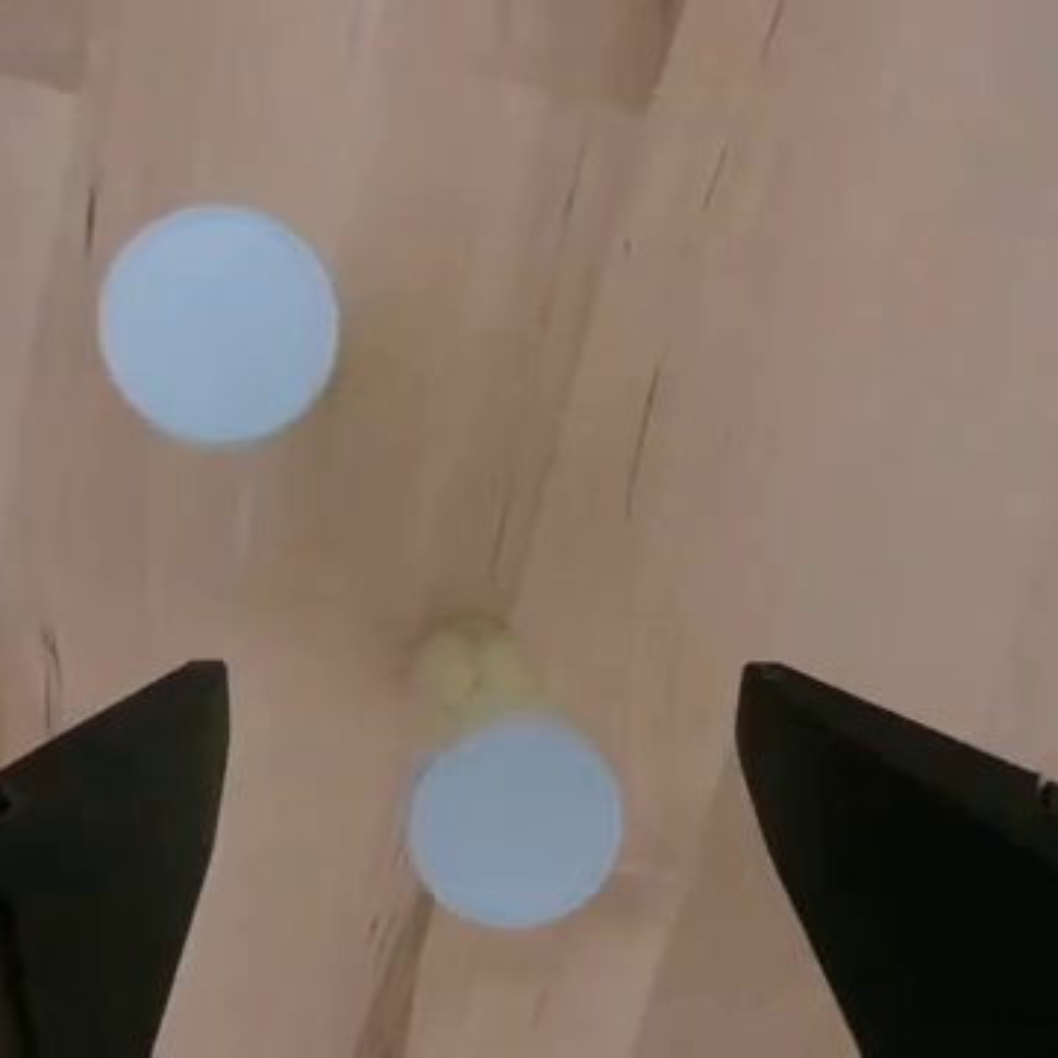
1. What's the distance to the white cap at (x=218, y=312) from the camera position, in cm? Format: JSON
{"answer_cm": 10.4}
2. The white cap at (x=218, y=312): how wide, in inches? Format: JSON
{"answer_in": 1.0}
